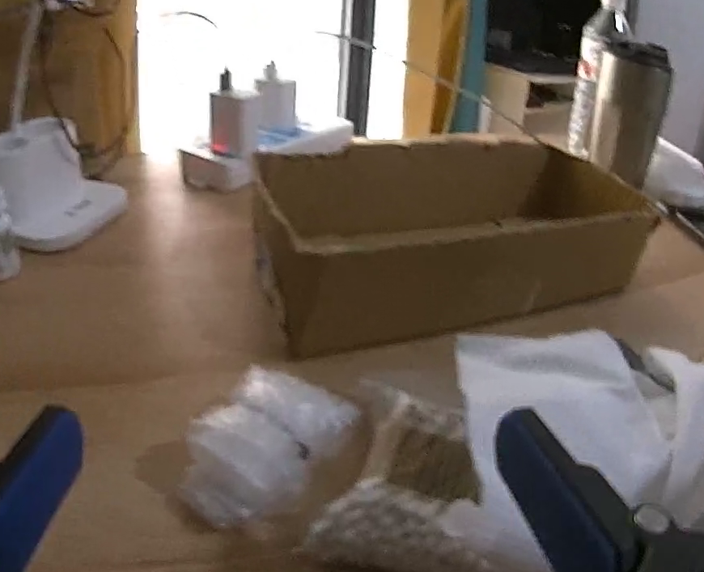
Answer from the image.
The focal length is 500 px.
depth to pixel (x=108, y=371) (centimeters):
22.7
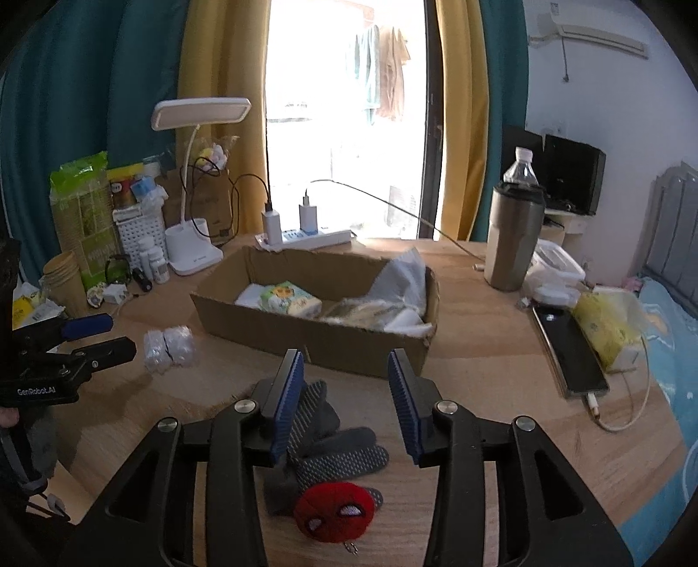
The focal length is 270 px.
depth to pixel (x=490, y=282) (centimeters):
39.5
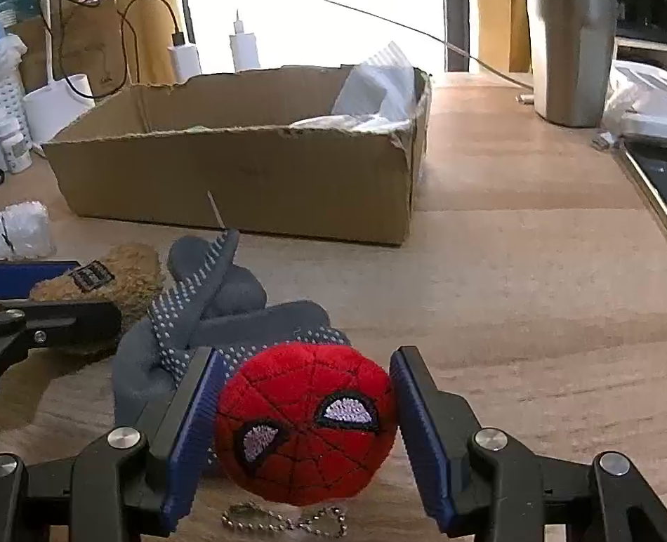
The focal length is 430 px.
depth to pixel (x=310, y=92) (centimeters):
30.7
